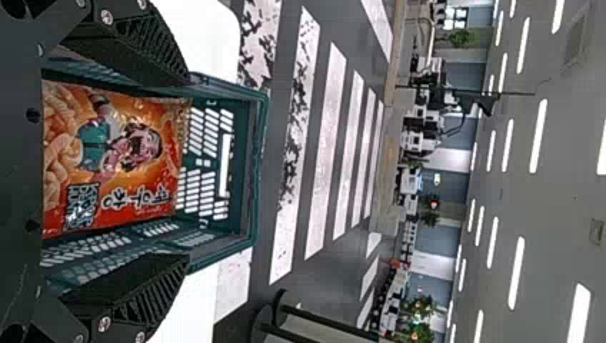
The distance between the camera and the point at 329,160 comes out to 3.5 m.
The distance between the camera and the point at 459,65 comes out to 13.0 m.
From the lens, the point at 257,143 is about 0.4 m away.
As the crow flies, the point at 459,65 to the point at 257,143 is 14.9 m.
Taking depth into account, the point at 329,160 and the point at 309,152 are 0.6 m apart.
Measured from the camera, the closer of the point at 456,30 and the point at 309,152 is the point at 309,152.
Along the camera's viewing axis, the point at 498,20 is 11.4 m out.
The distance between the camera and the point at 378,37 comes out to 4.9 m.
